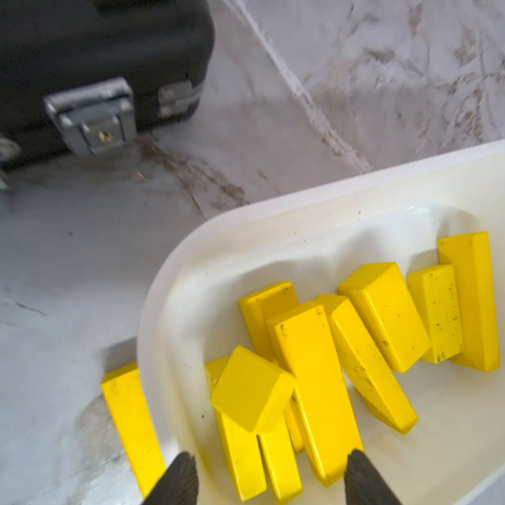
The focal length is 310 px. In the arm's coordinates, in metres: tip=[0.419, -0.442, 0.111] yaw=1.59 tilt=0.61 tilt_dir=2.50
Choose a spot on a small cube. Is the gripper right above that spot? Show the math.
Small cube: at (252, 385)
Spot straight below the gripper: (233, 414)
Error right in the picture ~ 0.008 m
Error up in the picture ~ 0.011 m
Picture right, in the arm's axes = (cos(yaw), sin(yaw)) = (cos(1.59), sin(1.59)) = (-0.019, 1.000)
Picture up, in the arm's axes = (-sin(yaw), cos(yaw)) = (-1.000, -0.019)
Move = error right * picture right + error up * picture up = 0.008 * (-0.019, 1.000) + 0.011 * (-1.000, -0.019) = (-0.011, 0.008) m
New position = tip + move = (0.419, -0.442) + (-0.011, 0.008) = (0.408, -0.434) m
Length of the move = sqrt((-0.011)**2 + 0.008**2) = 0.014 m
Lined up (within 0.02 m)? 0.014 < 0.02, so yes
